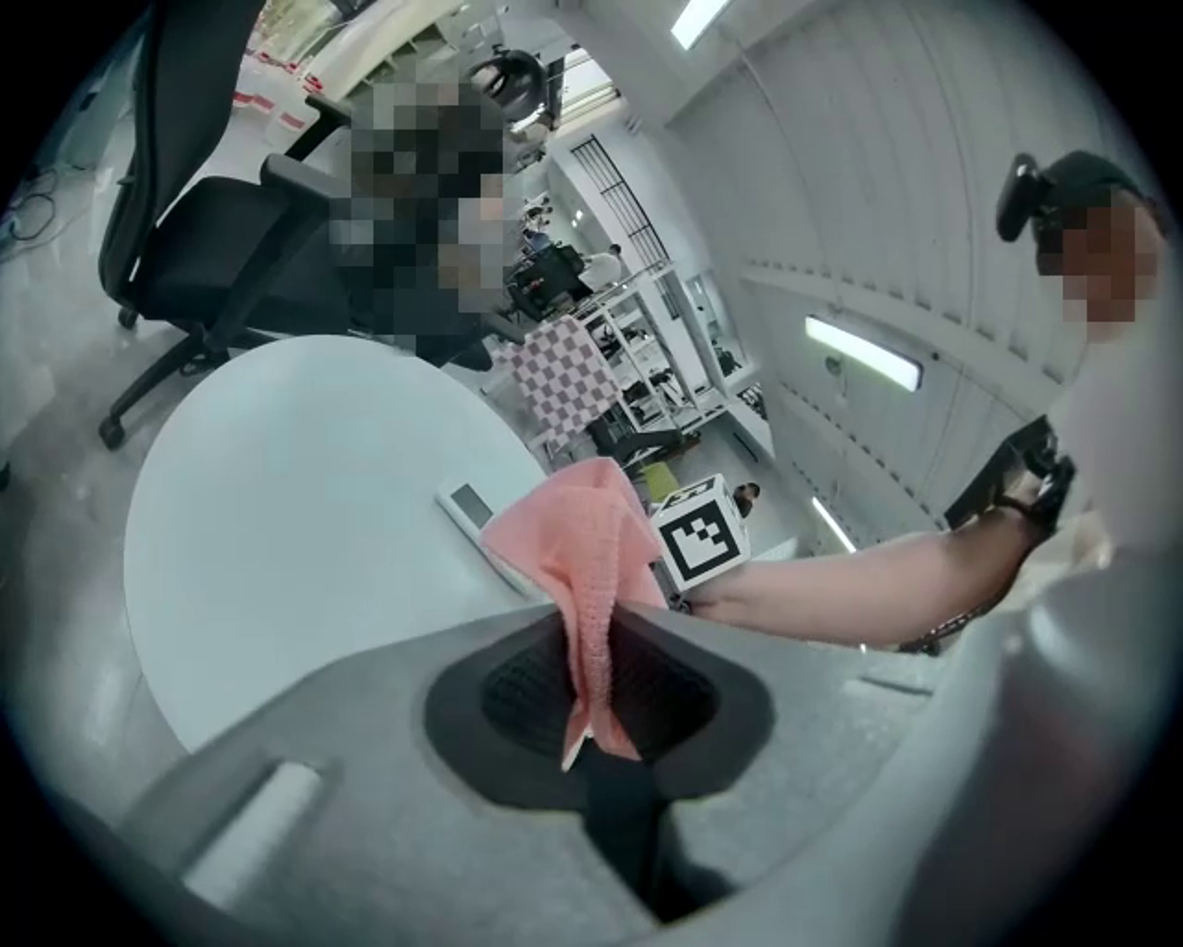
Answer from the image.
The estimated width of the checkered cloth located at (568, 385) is 0.56 metres.
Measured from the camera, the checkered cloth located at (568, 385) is 1.79 metres away.
